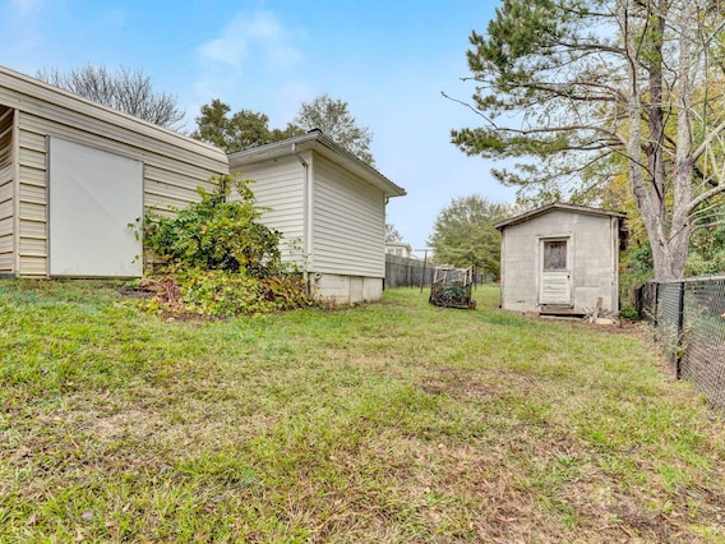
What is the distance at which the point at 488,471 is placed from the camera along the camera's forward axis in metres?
1.68

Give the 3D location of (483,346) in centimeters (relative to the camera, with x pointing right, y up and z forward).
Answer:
(150, -93, 426)

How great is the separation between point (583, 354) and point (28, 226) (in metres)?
7.20

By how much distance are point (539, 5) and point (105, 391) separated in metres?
7.81

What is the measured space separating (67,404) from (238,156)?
244 inches

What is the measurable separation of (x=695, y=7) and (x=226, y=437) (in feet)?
26.3

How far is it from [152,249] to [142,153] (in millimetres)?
1580

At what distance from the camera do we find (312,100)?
741 inches

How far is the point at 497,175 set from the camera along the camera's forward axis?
27.0 feet

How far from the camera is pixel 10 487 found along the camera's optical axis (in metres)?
1.36

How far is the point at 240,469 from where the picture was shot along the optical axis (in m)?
1.58

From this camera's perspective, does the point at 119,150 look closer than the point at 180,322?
No

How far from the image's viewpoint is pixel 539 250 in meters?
8.65

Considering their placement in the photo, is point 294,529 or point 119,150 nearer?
point 294,529

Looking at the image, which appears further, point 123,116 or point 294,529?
point 123,116

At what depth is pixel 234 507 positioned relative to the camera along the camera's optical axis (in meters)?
1.36

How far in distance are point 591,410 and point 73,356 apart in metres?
3.73

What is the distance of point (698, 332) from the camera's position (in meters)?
3.00

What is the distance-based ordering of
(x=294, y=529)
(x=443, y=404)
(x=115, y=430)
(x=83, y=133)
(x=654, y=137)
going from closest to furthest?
(x=294, y=529), (x=115, y=430), (x=443, y=404), (x=83, y=133), (x=654, y=137)

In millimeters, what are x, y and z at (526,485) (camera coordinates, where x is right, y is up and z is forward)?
(756, -986, 1576)

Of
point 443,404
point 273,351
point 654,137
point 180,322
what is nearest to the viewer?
point 443,404

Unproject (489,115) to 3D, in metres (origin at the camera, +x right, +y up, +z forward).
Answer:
(2.65, 3.27, 7.16)

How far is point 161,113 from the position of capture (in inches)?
663
